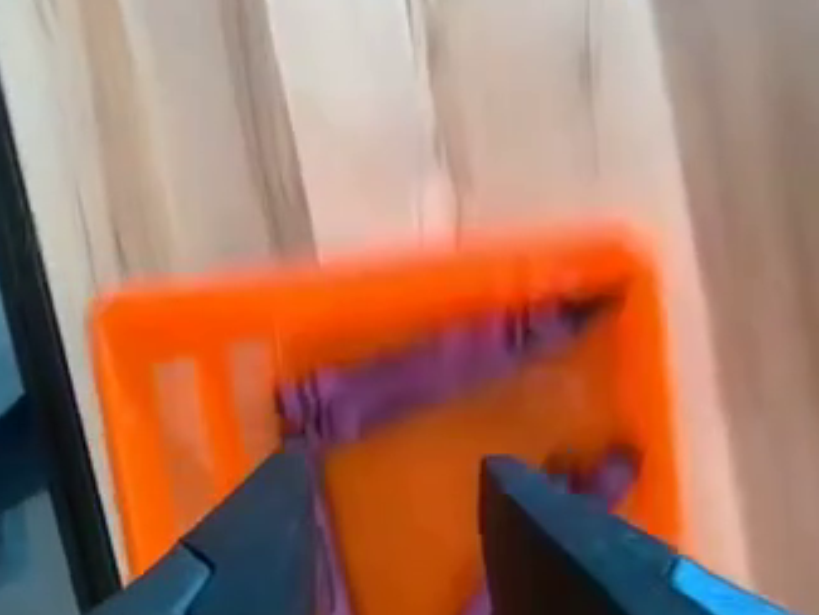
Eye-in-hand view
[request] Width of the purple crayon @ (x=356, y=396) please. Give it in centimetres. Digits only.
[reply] 1.5
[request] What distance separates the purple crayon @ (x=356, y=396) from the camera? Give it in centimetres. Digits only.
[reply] 19.6
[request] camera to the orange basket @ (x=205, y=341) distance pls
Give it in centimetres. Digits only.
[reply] 18.0
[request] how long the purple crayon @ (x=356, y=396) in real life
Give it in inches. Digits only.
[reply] 3.0
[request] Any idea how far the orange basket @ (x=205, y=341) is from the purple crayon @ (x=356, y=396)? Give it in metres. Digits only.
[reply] 0.039
